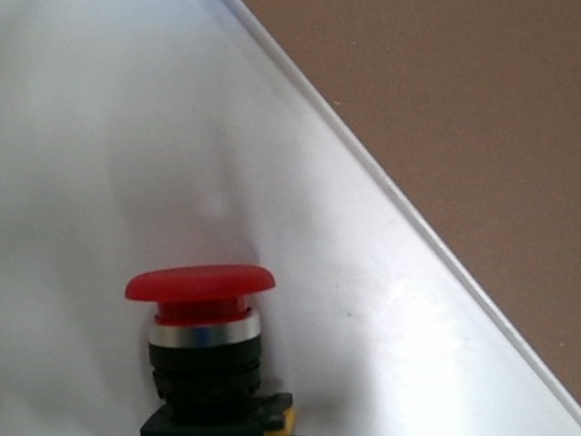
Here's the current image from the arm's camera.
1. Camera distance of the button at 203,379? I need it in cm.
13.8 cm.
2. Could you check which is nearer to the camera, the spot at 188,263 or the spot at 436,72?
The spot at 188,263.
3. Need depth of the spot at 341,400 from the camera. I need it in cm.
16.8 cm.
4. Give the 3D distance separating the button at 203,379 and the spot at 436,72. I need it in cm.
23.0 cm.
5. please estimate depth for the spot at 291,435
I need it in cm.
16.3 cm.
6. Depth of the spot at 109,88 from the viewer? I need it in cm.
16.3 cm.
